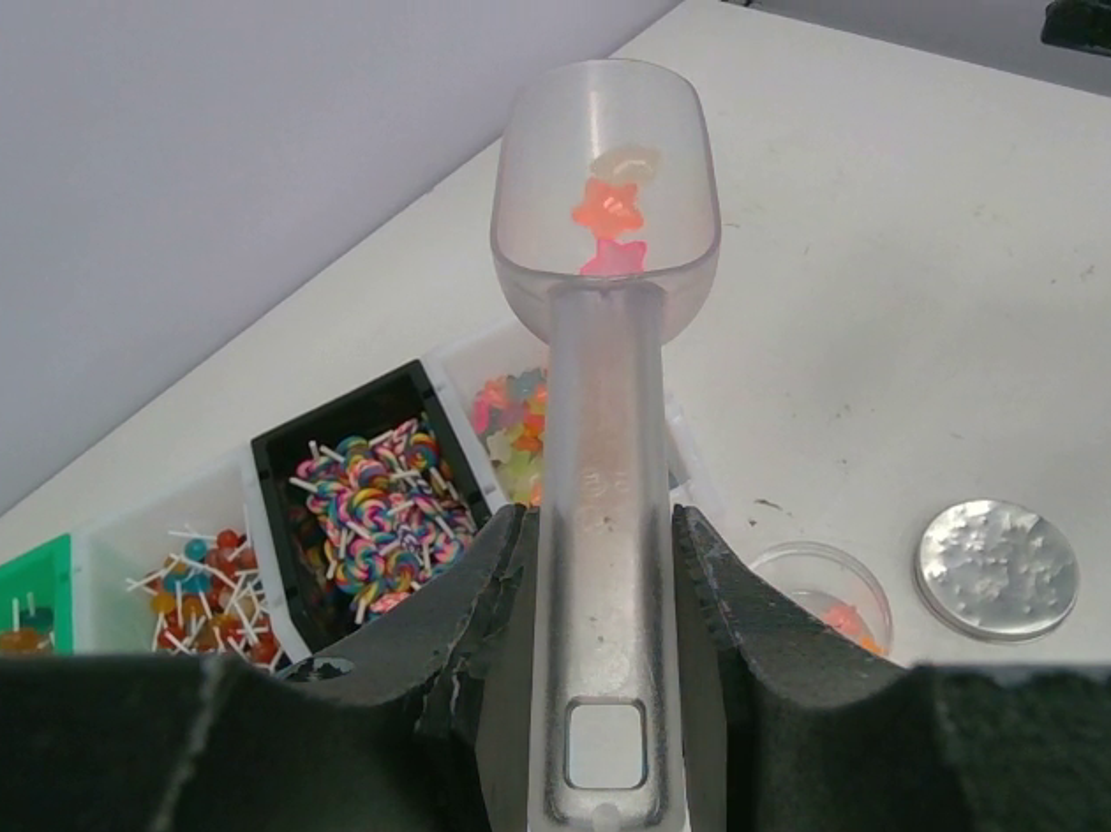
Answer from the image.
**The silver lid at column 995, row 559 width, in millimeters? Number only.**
85

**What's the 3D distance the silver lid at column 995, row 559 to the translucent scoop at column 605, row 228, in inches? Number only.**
13.6

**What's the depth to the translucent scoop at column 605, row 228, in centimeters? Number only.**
17.9

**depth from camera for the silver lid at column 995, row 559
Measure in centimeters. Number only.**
42.4

